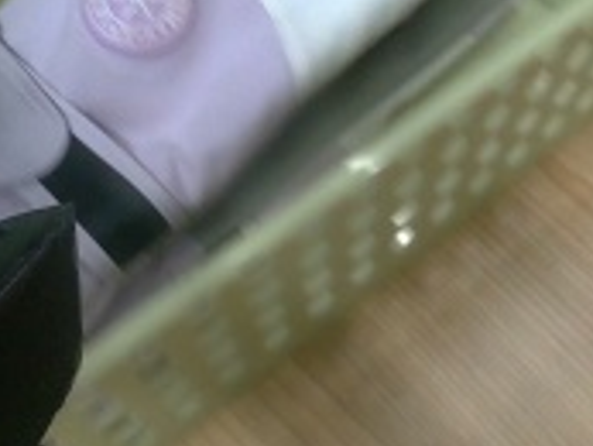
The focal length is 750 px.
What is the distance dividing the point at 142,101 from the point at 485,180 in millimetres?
101

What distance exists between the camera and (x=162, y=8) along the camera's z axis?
0.196 meters

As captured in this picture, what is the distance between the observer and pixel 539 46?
16.3cm

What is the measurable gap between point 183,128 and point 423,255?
8.6 cm

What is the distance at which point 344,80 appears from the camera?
255 millimetres

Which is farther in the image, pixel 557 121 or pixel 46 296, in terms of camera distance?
pixel 557 121

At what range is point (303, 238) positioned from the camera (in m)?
0.160

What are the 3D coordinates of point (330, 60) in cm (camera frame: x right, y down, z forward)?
(0.9, -4.3, 19.6)

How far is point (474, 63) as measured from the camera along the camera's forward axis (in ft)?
0.862

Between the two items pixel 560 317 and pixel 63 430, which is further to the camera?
pixel 560 317

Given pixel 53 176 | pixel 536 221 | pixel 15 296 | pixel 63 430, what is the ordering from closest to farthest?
pixel 15 296
pixel 63 430
pixel 53 176
pixel 536 221

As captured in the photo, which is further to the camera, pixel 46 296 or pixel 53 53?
pixel 53 53

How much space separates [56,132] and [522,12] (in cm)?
17.7

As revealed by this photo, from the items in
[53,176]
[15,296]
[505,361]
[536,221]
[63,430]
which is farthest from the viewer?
[536,221]

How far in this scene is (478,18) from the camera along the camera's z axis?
0.266 metres

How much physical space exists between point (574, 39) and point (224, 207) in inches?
4.37

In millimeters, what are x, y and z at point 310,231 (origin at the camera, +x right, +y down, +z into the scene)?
(3, 2, 151)

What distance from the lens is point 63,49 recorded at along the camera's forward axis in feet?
0.628

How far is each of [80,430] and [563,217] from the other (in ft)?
0.512

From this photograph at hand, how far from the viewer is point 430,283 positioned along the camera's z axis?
8.91 inches

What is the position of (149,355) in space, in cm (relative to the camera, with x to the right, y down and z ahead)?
(-3.0, 2.7, 15.2)

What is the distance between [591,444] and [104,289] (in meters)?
0.133

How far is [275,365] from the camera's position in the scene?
215mm
